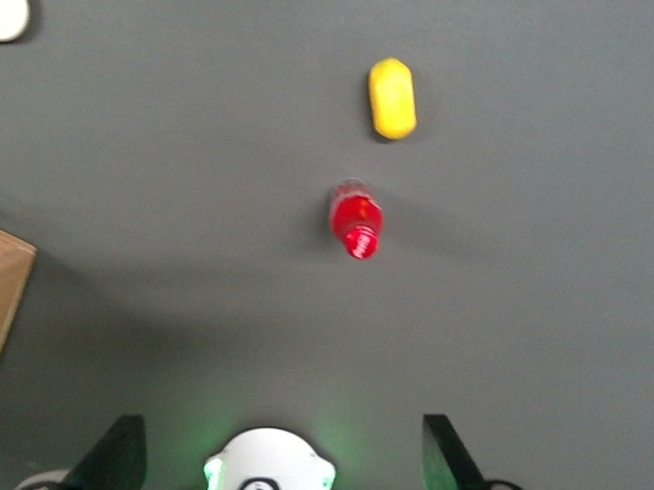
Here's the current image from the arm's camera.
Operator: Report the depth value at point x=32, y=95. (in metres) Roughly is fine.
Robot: roughly 0.53 m
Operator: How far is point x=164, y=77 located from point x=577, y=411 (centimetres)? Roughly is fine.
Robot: roughly 70 cm
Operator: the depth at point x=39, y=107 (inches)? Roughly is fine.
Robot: roughly 21 in
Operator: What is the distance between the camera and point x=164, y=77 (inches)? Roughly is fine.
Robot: roughly 21 in
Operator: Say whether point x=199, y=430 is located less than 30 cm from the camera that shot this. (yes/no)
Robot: no
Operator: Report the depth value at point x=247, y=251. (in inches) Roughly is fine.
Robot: roughly 23 in
